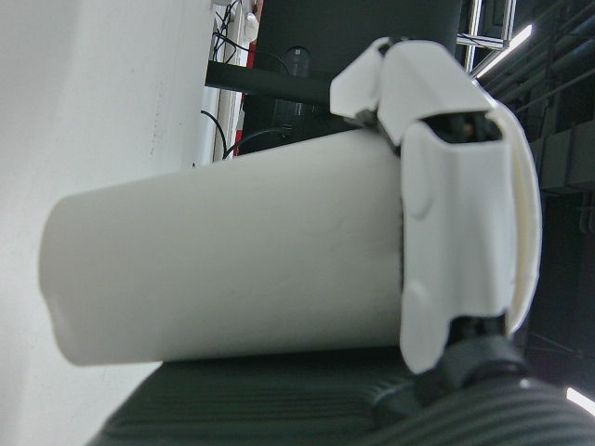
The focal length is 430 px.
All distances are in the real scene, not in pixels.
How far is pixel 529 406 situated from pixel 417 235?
33mm

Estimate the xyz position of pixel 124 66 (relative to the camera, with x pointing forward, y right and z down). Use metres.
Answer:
(0.298, -0.121, -0.111)

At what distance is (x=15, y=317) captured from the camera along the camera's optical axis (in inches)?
8.62

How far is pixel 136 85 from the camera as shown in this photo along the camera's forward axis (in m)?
0.323

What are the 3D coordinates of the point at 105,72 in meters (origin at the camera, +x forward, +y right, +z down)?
(0.275, -0.123, -0.099)

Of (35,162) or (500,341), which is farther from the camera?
(35,162)

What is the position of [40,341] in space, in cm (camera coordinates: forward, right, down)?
(24.4, -14.6, 6.5)

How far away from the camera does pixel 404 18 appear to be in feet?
2.211

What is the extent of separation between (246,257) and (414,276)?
0.043 meters

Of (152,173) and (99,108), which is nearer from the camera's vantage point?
(99,108)

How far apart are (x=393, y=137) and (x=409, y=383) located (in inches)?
2.09

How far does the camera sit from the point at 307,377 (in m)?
0.103

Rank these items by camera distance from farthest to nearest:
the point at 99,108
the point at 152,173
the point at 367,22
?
1. the point at 367,22
2. the point at 152,173
3. the point at 99,108

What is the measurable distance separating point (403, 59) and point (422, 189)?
0.032m

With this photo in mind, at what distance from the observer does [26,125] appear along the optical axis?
0.207 metres

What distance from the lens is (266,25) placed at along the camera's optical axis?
70.0 centimetres

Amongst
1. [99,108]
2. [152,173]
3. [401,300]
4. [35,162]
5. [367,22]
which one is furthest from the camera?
[367,22]

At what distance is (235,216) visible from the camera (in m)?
0.111

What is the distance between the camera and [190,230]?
0.114 m

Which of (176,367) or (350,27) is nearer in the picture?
(176,367)

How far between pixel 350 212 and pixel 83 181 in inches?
8.68

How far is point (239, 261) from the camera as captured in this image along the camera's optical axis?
4.28 inches
